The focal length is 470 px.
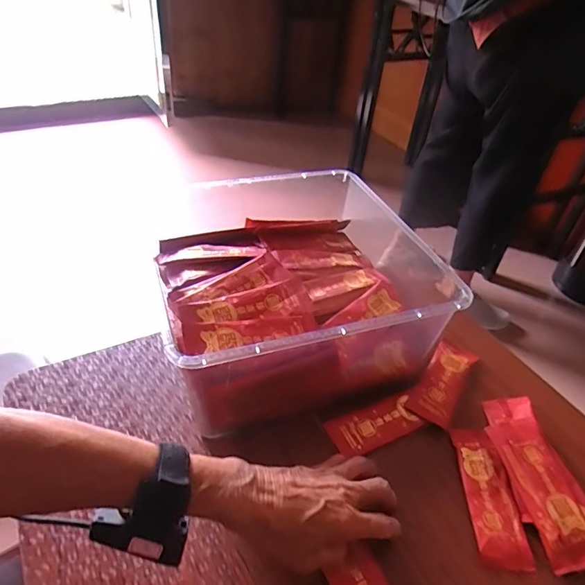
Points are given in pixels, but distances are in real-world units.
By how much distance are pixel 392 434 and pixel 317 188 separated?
343 millimetres

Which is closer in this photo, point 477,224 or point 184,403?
point 184,403

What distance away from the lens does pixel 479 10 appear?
1048 mm

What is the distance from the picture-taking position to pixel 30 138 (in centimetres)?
204.2

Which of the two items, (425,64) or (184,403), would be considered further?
(425,64)

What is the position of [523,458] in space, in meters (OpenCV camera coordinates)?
(0.223, 0.160, 0.455)

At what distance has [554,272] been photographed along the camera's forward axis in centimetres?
172.9

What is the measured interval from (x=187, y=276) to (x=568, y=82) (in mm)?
1001

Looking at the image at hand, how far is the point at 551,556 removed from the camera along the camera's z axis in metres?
0.408

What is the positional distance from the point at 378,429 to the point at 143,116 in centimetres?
210.6

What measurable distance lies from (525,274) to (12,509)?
67.69 inches

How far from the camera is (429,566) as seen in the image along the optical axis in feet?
1.317

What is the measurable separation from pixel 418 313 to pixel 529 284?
1.433m

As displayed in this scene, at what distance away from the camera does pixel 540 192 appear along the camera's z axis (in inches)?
64.75

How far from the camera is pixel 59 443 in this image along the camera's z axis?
0.299 metres

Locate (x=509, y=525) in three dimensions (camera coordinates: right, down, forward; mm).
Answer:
(197, 211, 427)

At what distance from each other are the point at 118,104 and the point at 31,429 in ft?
6.566

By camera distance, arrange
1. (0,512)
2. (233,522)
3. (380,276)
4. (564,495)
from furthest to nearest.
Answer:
(380,276) → (564,495) → (233,522) → (0,512)

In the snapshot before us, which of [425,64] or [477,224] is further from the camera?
[425,64]

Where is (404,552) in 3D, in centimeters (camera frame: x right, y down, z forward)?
(9.6, 22.4, 40.6)

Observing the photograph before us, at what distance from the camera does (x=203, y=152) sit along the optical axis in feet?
7.847

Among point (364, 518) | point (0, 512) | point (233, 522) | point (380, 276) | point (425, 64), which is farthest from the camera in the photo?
point (425, 64)

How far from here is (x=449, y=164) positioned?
1.357m
